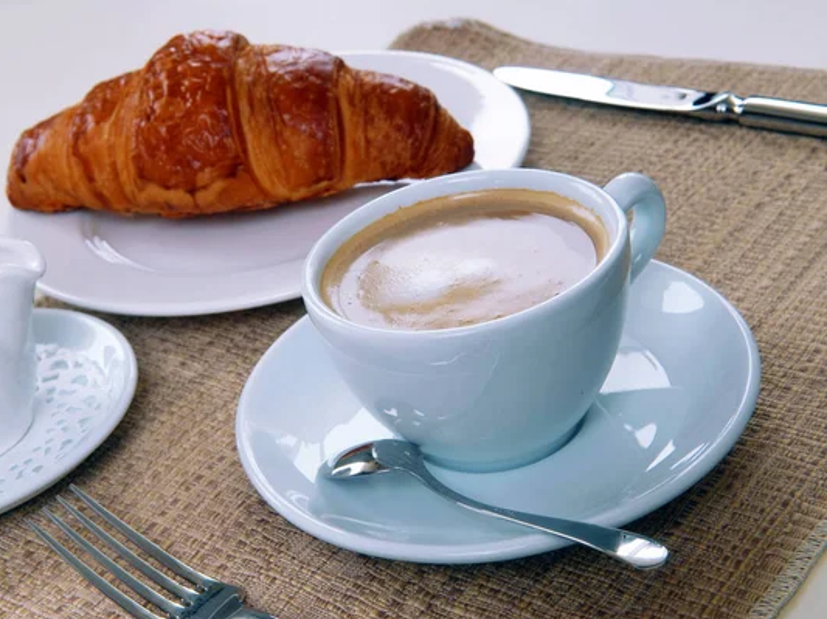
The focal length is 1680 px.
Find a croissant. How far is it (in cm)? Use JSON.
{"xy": [230, 134], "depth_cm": 65.4}
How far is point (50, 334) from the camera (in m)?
0.60
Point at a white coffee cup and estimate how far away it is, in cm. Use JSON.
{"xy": [501, 356], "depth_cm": 43.5}
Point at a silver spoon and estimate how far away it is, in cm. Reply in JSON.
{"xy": [556, 526], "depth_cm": 42.7}
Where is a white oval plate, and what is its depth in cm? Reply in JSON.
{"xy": [247, 238], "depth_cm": 65.7}
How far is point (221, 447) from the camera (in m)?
0.53
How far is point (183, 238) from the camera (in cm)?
66.6
